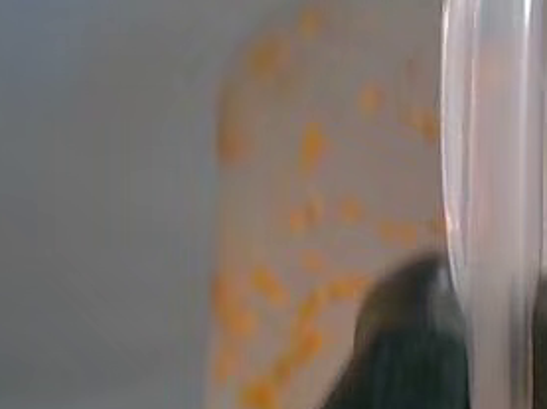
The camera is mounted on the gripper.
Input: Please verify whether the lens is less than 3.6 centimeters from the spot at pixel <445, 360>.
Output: nope
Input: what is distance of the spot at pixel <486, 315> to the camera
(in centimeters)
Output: approximately 8.7 centimeters
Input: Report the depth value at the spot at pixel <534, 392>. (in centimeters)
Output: approximately 7.8 centimeters
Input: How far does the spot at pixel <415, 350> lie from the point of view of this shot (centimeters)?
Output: approximately 7.0 centimeters
